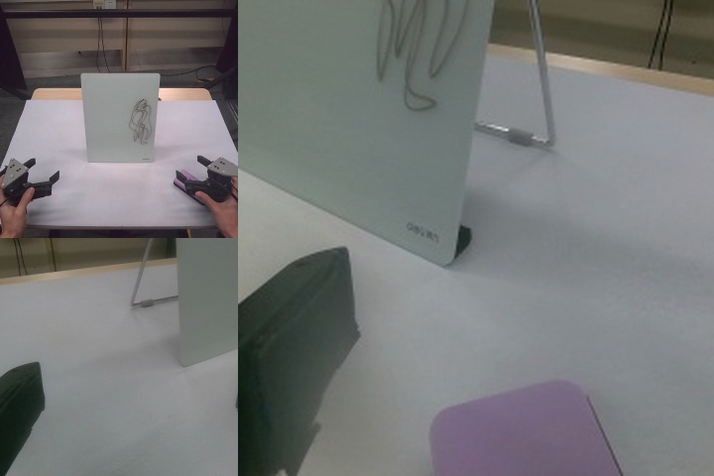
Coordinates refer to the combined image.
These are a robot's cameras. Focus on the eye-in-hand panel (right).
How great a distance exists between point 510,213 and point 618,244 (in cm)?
6.6

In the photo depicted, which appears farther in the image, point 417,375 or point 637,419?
point 417,375

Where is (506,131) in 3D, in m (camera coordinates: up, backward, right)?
(0.083, -0.336, 0.024)

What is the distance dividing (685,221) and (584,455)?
16.6cm

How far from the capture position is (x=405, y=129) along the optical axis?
219mm

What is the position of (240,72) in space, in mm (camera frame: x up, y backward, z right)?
(110, -293, -155)

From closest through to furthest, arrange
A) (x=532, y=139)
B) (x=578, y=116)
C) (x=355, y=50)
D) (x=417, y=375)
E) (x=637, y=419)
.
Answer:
(x=637, y=419) < (x=417, y=375) < (x=355, y=50) < (x=532, y=139) < (x=578, y=116)

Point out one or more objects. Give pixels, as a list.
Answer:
- wire stand (546,100)

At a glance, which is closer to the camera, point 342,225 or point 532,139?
point 342,225

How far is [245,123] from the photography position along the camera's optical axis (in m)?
0.30

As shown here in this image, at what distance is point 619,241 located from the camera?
0.23 meters

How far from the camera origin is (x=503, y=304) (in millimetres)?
203

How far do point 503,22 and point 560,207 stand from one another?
4.882 ft

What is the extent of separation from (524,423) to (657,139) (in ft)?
0.86

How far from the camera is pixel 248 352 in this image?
61mm

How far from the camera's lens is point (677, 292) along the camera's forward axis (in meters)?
0.20

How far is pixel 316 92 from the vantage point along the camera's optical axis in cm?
25.2

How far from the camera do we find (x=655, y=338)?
0.598 feet
